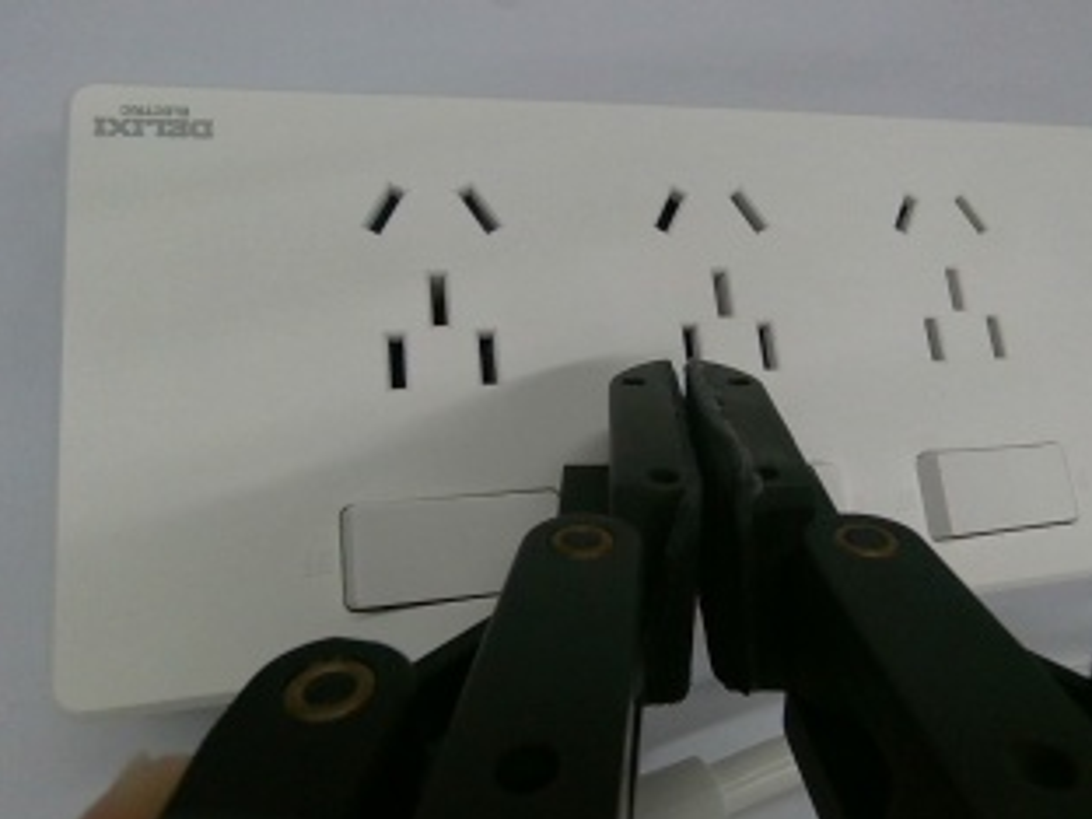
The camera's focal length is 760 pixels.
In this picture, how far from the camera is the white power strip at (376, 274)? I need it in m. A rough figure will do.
0.11 meters
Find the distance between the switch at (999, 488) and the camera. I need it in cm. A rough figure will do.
12 centimeters
